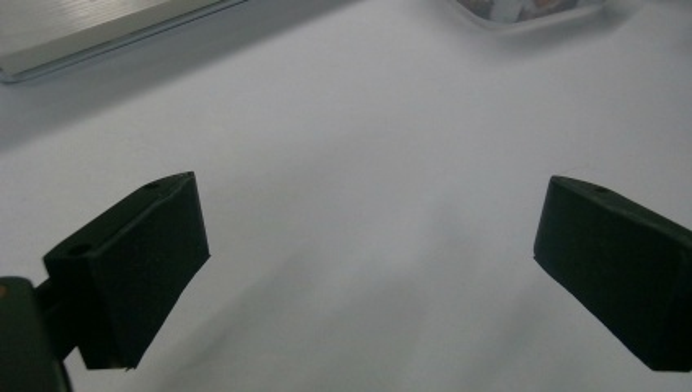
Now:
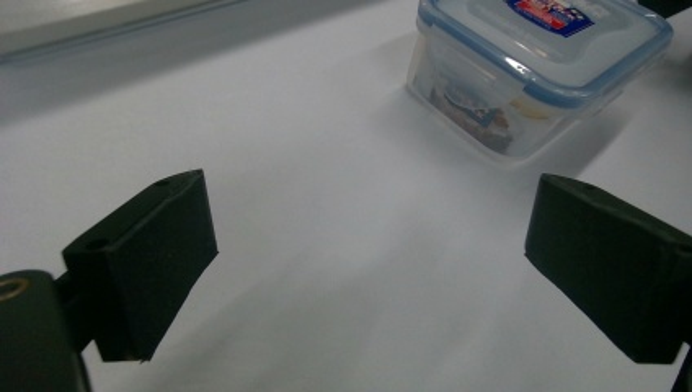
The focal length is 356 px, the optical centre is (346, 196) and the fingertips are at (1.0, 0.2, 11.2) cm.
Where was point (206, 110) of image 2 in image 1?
[217, 114]
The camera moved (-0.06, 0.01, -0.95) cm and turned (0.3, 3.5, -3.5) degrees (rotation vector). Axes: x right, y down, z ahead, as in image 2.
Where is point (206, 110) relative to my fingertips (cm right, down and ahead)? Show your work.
Same point in image 1: (217, 114)
Lens distortion: small
With the camera's turn undone = (217, 114) rotated by (-0.3, -3.5, 3.5) degrees = (197, 105)
Parallax in x = 197 - 206 = -9 px, too small to triangulate
Estimated depth ≈ 17.2 cm
Right of the camera = (x - centre x) · depth / focal length = (206 - 346) · 17.2 / 356 = -6.8 cm
Down from the camera = (y - centre y) · depth / focal length = (110 - 196) · 17.2 / 356 = -4.2 cm
From the fingertips = (right, down, depth) - fingertips = (-6.8, -4.2, 17.2) - (1.0, 0.2, 11.2) = (-7.8, -4.4, 6.0) cm
Between the fingers? no
